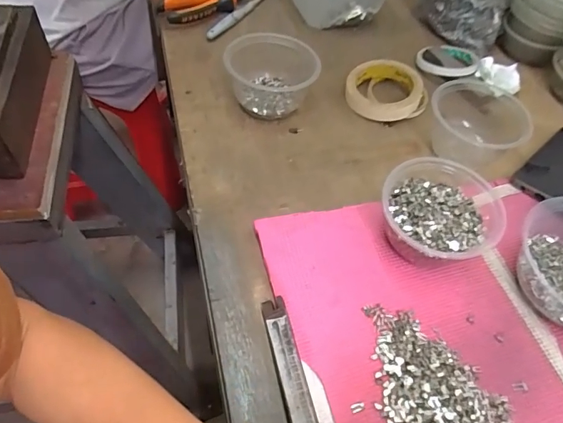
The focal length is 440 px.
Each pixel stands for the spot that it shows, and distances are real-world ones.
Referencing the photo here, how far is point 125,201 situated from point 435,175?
718 mm

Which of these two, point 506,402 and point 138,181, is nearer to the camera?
point 506,402

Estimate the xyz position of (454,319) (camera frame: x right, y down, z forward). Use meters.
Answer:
(0.160, 0.100, 0.404)

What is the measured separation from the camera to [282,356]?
366mm

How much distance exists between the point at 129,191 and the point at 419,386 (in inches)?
29.23

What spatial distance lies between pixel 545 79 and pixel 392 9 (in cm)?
26.7

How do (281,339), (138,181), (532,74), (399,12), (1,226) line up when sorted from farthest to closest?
1. (138,181)
2. (399,12)
3. (532,74)
4. (1,226)
5. (281,339)

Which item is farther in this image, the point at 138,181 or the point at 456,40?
the point at 138,181

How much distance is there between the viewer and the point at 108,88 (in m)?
0.926

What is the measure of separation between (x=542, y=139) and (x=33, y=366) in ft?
1.974

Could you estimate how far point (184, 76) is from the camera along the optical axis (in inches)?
23.11

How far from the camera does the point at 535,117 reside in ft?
1.961

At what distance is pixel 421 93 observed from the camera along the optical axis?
56.7 centimetres

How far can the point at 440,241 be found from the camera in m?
0.401

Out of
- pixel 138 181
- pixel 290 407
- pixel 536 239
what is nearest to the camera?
pixel 290 407

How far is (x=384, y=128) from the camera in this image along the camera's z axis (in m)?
0.567

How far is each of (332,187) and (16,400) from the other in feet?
1.134

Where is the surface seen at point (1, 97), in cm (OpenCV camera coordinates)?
(-30.5, -12.4, 47.7)

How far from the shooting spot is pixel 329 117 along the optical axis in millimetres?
563

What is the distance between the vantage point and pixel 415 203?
42.1cm

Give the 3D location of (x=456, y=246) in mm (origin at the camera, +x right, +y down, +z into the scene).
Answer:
(160, 32, 401)

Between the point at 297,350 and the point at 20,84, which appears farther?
the point at 20,84

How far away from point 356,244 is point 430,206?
0.265 feet
